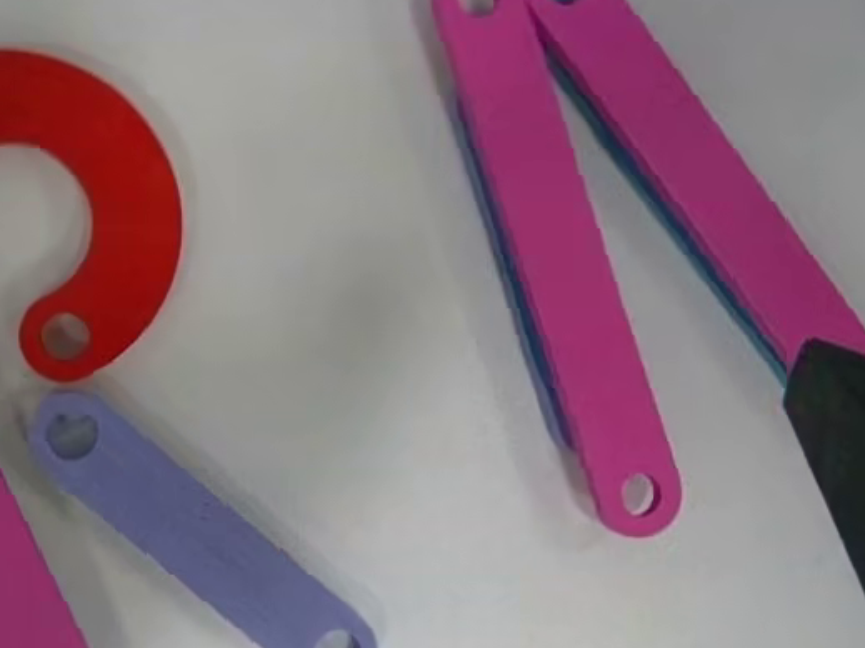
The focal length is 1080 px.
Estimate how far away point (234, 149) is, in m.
0.23
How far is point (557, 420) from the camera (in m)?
0.24
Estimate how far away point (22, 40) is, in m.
0.22
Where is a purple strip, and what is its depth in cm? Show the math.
Location: (202, 542)
Edges: (173, 575), (231, 506)
Apparent size = √((231 - 173)² + (575 - 506)²) = 90 px
Actual size ≈ 1.8 cm
Distance = focal length × actual size / apparent size = 1080 × 1.8 / 90 = 21.6 cm
